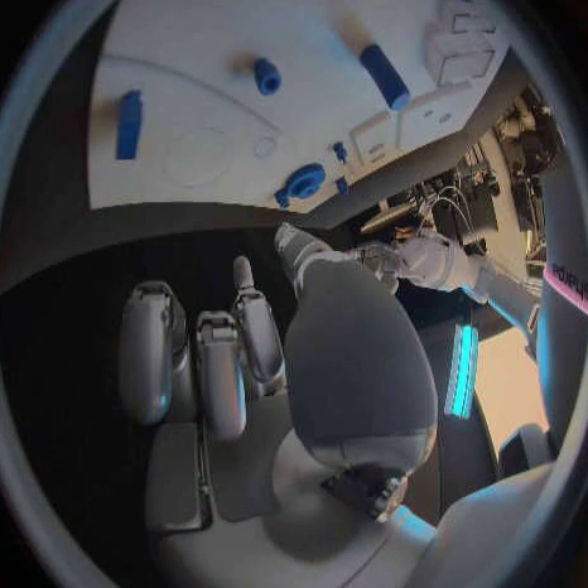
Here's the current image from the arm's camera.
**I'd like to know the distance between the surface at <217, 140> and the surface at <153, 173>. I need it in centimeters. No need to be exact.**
6 centimeters

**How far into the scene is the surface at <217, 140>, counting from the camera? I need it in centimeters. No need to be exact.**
11 centimeters

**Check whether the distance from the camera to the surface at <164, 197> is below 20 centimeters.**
yes

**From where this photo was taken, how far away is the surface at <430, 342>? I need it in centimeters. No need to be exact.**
199 centimeters

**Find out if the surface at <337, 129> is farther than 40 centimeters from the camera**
no

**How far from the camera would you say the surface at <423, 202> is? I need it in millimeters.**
1091 millimeters

